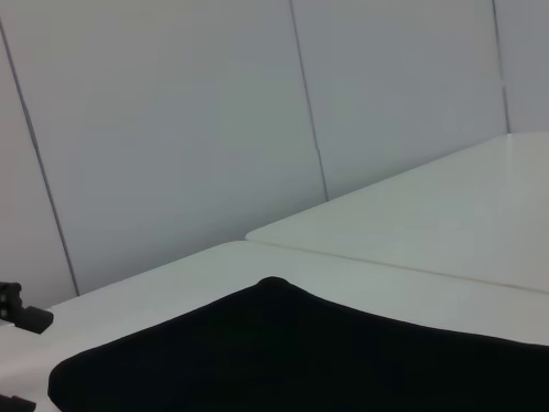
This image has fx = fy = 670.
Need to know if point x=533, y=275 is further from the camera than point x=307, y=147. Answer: no
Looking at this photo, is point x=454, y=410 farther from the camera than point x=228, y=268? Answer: no
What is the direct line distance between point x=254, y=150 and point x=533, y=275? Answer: Somewhere around 48.8 centimeters.
